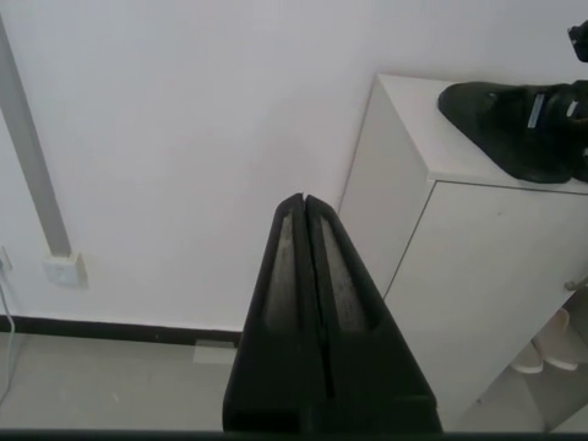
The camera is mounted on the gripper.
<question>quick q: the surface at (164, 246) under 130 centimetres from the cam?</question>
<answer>Yes</answer>
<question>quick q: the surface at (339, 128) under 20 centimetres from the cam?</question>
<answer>No</answer>
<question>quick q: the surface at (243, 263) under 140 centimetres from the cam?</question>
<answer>Yes</answer>
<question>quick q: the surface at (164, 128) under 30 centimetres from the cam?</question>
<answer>No</answer>
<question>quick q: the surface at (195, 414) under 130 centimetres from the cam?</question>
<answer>Yes</answer>
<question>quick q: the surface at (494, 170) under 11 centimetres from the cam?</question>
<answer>No</answer>
